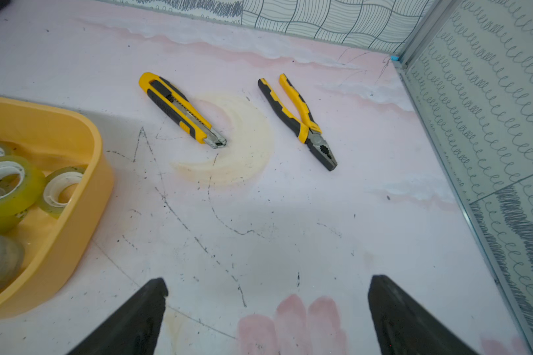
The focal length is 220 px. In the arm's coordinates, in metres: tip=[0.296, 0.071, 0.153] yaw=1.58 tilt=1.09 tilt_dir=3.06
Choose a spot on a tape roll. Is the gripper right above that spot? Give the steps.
Tape roll: at (6, 250)
Where the gripper would land: (239, 312)
Gap right in the image ≈ -0.200 m
Gap up in the image ≈ 0.036 m
Image right, in the arm's axes = (cos(yaw), sin(yaw)) = (cos(1.58), sin(1.58)) = (-0.009, 1.000)
Image up, in the arm's axes = (-sin(yaw), cos(yaw)) = (-1.000, -0.009)
Move = gap right * image right + gap up * image up = -0.200 * (-0.009, 1.000) + 0.036 * (-1.000, -0.009) = (-0.034, -0.200) m
Goal = tip + move = (0.296, 0.071) + (-0.034, -0.200) = (0.262, -0.129) m
Distance to move = sqrt((-0.034)^2 + (-0.200)^2) = 0.203 m
Lined up (within 0.02 m)? 0.203 >= 0.02, so no
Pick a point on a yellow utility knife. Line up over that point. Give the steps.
Yellow utility knife: at (171, 100)
Where the gripper would land: (239, 312)
Gap right in the image ≈ -0.113 m
Gap up in the image ≈ 0.227 m
Image right, in the arm's axes = (cos(yaw), sin(yaw)) = (cos(1.58), sin(1.58)) = (-0.009, 1.000)
Image up, in the arm's axes = (-sin(yaw), cos(yaw)) = (-1.000, -0.009)
Move = gap right * image right + gap up * image up = -0.113 * (-0.009, 1.000) + 0.227 * (-1.000, -0.009) = (-0.226, -0.115) m
Goal = tip + move = (0.296, 0.071) + (-0.226, -0.115) = (0.070, -0.044) m
Distance to move = sqrt((-0.226)^2 + (-0.115)^2) = 0.254 m
Already lined up (within 0.02 m)? 0.254 >= 0.02, so no
